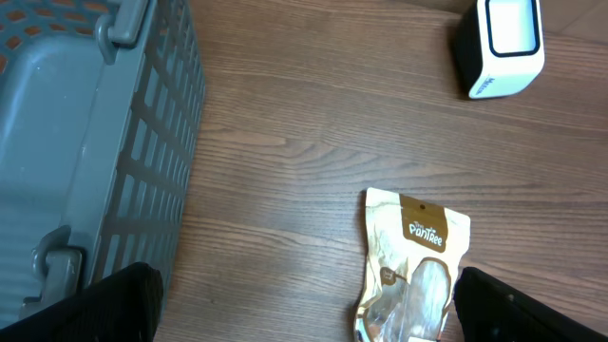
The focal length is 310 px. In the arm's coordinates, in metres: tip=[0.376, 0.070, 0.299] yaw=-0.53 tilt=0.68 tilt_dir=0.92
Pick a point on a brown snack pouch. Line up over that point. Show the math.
Brown snack pouch: pixel (419, 232)
Going straight down, the gripper lands at: (280, 249)
Gap right in the picture ~ 0.165 m
Gap up in the picture ~ 0.023 m
Picture right, in the arm's axes = (cos(yaw), sin(yaw)) = (cos(-0.53), sin(-0.53)) = (0.863, -0.506)
Picture up, in the arm's axes = (-sin(yaw), cos(yaw)) = (0.506, 0.863)
Move = gap right * picture right + gap up * picture up = 0.165 * (0.863, -0.506) + 0.023 * (0.506, 0.863) = (0.154, -0.064) m
Goal = tip + move = (0.376, 0.070) + (0.154, -0.064) = (0.530, 0.006) m
Length of the move = sqrt(0.154**2 + (-0.064)**2) = 0.167 m
Lined up to begin with (within 0.02 m)? 0.167 >= 0.02, so no
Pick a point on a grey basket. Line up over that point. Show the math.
Grey basket: pixel (102, 93)
Going straight down, the gripper lands at: (280, 249)
Gap right in the picture ~ -0.099 m
Gap up in the picture ~ 0.084 m
Picture right, in the arm's axes = (cos(yaw), sin(yaw)) = (cos(-0.53), sin(-0.53)) = (0.863, -0.506)
Picture up, in the arm's axes = (-sin(yaw), cos(yaw)) = (0.506, 0.863)
Move = gap right * picture right + gap up * picture up = -0.099 * (0.863, -0.506) + 0.084 * (0.506, 0.863) = (-0.043, 0.123) m
Goal = tip + move = (0.376, 0.070) + (-0.043, 0.123) = (0.333, 0.193) m
Length of the move = sqrt((-0.043)**2 + 0.123**2) = 0.130 m
Lined up to begin with (within 0.02 m)? 0.130 >= 0.02, so no
